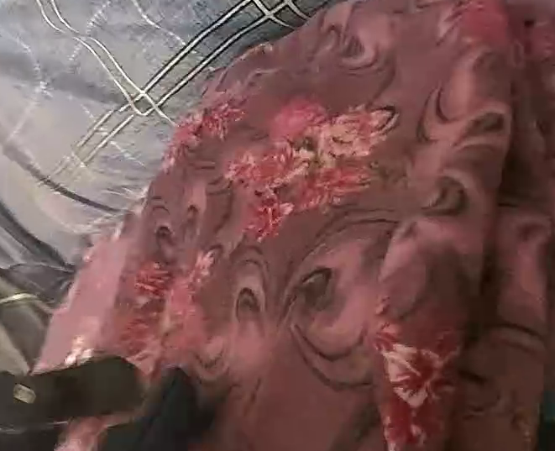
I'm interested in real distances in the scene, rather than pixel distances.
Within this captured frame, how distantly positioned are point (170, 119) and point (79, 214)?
0.763 ft

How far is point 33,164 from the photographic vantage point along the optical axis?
52.1cm

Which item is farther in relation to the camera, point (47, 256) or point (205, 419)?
point (47, 256)

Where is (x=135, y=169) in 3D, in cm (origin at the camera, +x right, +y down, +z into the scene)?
(-12.7, -5.0, 44.8)

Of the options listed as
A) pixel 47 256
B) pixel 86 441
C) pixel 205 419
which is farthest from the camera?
pixel 47 256

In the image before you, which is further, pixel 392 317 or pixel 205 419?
pixel 205 419

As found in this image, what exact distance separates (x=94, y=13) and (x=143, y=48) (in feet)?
0.159

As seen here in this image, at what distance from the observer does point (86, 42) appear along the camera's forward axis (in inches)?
14.09

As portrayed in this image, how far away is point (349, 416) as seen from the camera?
0.294 ft

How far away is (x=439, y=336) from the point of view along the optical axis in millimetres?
86

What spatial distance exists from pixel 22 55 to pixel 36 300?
1.255 ft

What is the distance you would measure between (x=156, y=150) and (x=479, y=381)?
0.370 metres

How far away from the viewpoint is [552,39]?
0.139m

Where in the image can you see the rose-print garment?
[323, 253]

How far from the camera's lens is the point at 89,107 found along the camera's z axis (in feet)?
1.350

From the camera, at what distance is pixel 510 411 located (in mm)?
81

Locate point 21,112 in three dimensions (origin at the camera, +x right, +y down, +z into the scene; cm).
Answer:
(-25.8, -11.2, 46.4)

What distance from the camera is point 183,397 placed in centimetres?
11.5
